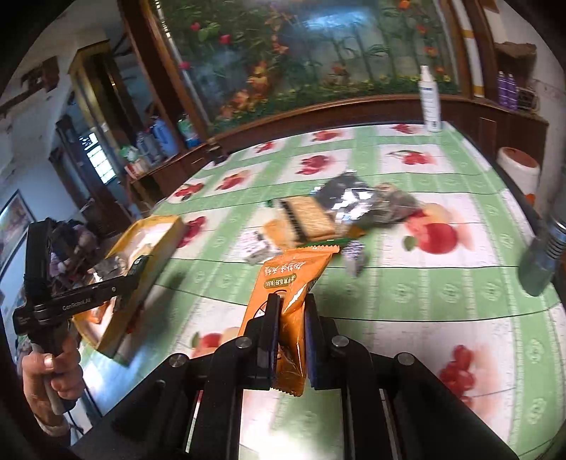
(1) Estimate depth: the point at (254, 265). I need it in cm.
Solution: Maybe 27cm.
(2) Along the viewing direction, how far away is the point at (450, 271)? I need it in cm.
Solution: Depth: 17cm.
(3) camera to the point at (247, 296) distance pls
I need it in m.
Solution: About 0.23m from the camera.
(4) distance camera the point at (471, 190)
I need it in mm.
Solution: It's roughly 231mm from the lens.
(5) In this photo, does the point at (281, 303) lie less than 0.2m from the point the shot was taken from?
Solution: yes
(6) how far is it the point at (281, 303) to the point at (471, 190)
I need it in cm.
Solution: Roughly 32cm in a straight line.
